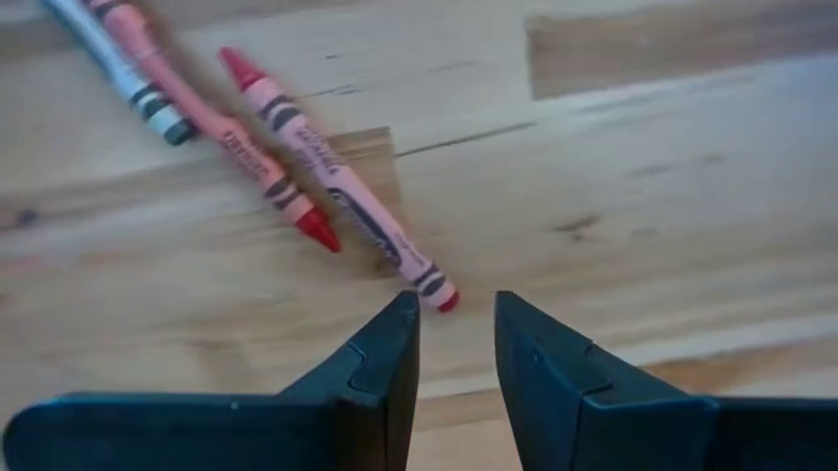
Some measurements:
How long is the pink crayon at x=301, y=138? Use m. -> 0.095 metres
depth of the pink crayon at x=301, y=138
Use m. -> 0.117 metres
